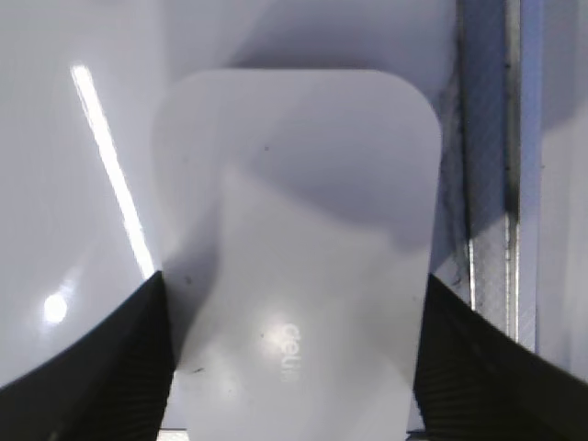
<question>Is it the case that the surface at column 273, row 356 lies farther from the camera than the surface at column 483, row 322? Reply YES or NO.</question>
<answer>YES</answer>
<question>Is it the white eraser @ column 303, row 184 or the surface at column 491, row 237 that's closer to the camera?</question>
<answer>the white eraser @ column 303, row 184</answer>
<question>Pick the nearer of the surface at column 120, row 231 and the surface at column 485, row 96.</question>
<answer>the surface at column 485, row 96</answer>
<question>Under 2 inches from the camera, the surface at column 544, row 212? Reply YES or NO.</question>
<answer>NO</answer>
<question>depth from camera for the surface at column 195, row 379
No need to be exact. Say it as you would aloud.</question>
<answer>five inches</answer>
<question>Find the distance between the white eraser @ column 303, row 184 and the surface at column 483, row 322. No need to be exact. Say it as you would aloud.</question>
<answer>two inches</answer>
